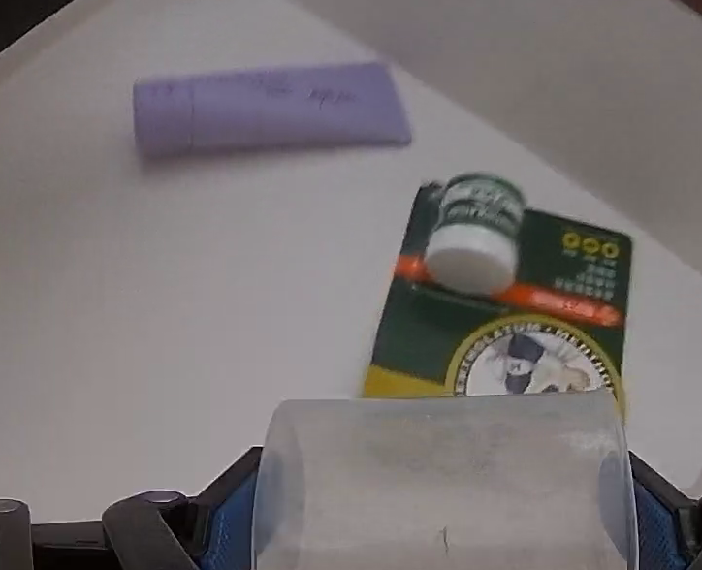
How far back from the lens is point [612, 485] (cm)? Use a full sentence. The z-distance from the camera to point [612, 485] is 11.0 cm.
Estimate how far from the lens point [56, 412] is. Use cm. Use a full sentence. In camera coordinates, point [56, 412] has a depth of 23.6 cm.
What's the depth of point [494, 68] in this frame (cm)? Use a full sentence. Point [494, 68] lies at roughly 27.3 cm from the camera.
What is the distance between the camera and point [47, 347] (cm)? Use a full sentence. Measured from the camera, point [47, 347] is 24.7 cm away.
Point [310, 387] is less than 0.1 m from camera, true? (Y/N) N
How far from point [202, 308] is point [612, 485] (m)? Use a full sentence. A straight line from point [612, 485] to point [202, 308] would be 0.177 m long.
